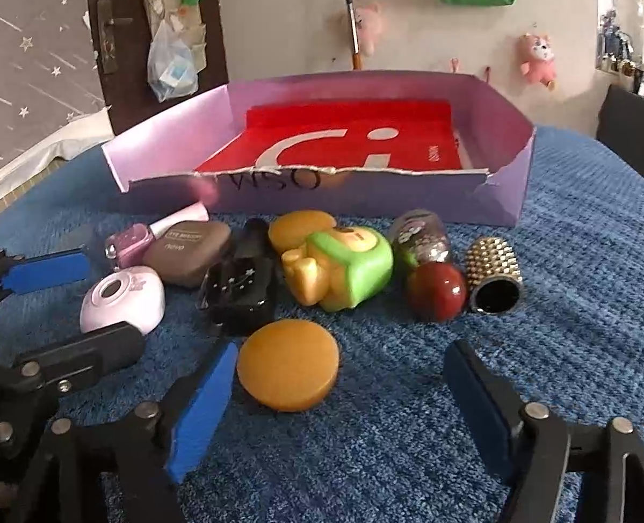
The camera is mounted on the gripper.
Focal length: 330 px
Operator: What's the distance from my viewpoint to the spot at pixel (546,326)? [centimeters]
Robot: 12.3 cm
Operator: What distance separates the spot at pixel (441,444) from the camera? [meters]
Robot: 0.094 m
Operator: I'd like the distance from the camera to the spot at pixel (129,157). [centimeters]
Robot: 24.8 cm
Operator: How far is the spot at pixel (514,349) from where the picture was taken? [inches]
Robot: 4.6 in
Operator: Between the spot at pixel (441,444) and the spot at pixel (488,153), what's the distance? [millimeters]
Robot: 244 mm
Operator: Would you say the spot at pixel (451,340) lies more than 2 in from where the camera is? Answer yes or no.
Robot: yes
